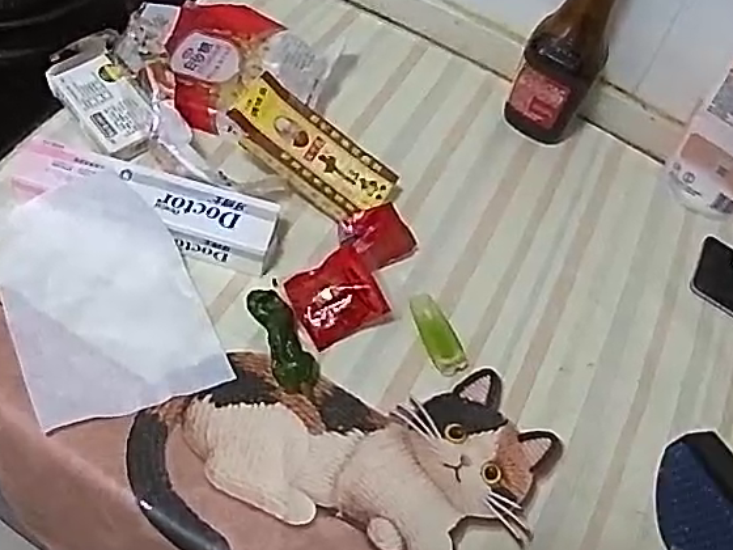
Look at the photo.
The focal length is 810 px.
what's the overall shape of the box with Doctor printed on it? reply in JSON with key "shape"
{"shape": "long rectangular box"}
Width of the white paper bag @ column 106, row 316 greater than 20 centimeters? Reply YES or NO.
NO
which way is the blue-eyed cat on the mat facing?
The cat's eyes are yellow-orange, not blue, and its face is turned toward the camera.
how far is the white paper bag @ column 106, row 316 from the striped counter mat @ column 592, row 229 in real life
Answer in a sentence.
Taking depth into account, the striped counter mat @ column 592, row 229 and the white paper bag @ column 106, row 316 are 42.7 centimeters apart.
Of the striped counter mat @ column 592, row 229 and the white Doctor box @ column 206, row 218, which has the smaller depth? Answer in a sentence.
In the depth comparison of the striped counter mat @ column 592, row 229 and the white Doctor box @ column 206, row 218, the closer one is the white Doctor box.
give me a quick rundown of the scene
A table with a striped cover and a printed calico cat is cluttered with packets, small boxes and a sheet of white paper-like material. A dark green wrinkled item and a light green piece lie near the middle by some red packets. A brown bottle stands at the back near the wall, with a clear container, a dark device and a dark blue object along the right edge.
